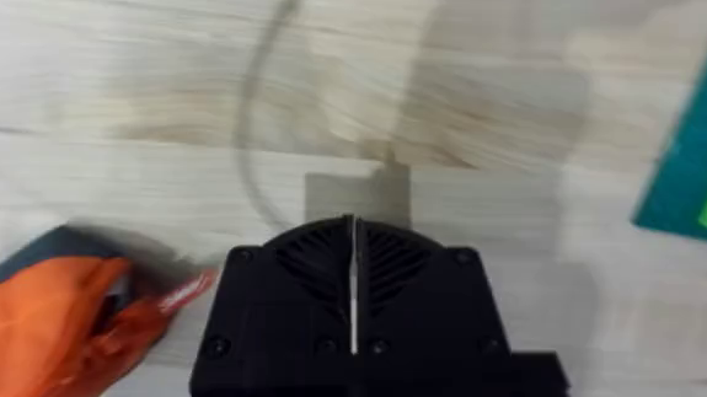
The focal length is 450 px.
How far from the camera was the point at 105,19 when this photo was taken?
201 mm

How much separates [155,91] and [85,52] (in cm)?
3.6

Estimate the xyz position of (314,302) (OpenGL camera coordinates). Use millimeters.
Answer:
(-13, -33, -143)

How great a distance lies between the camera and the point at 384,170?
8.34 inches

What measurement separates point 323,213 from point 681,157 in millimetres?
161

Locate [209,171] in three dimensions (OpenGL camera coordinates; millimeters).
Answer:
(-71, 13, -220)

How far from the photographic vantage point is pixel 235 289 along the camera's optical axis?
14.9 centimetres

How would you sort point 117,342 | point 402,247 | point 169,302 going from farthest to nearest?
1. point 169,302
2. point 117,342
3. point 402,247

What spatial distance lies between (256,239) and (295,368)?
12.1 centimetres

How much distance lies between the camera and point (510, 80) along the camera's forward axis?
193 mm

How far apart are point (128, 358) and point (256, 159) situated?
0.366 ft

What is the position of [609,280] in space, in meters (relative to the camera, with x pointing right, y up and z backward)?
(0.124, -0.040, -0.221)

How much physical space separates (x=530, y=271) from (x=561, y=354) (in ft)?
0.18

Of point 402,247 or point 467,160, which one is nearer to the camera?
point 402,247

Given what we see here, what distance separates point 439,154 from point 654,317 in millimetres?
137

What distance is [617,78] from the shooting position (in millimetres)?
188

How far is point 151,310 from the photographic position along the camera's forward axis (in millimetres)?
218

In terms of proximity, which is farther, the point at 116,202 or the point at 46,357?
the point at 116,202

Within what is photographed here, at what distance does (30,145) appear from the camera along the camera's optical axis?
225 mm

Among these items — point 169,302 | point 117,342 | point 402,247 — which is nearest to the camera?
point 402,247

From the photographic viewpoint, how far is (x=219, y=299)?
14.5cm

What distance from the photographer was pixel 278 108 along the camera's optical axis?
20.6 centimetres

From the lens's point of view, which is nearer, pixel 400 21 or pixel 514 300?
pixel 400 21
